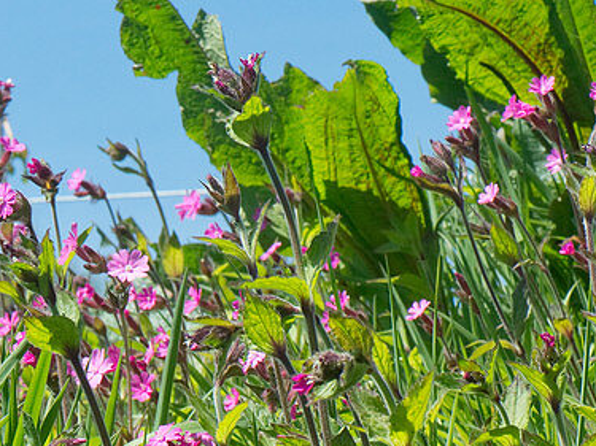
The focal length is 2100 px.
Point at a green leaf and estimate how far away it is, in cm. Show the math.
Pixel: (356, 159)
Edge pixels: (304, 75), (414, 261)
Size in pixels = √((414 − 304)² + (261 − 75)²) = 216 px
Actual size ≈ 17.0 cm
Depth = focal length × actual size / size in pixels = 2100 × 17.0 / 216 = 165.3 cm
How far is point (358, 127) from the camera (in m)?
1.626
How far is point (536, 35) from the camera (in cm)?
165.6
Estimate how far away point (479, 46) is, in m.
1.684
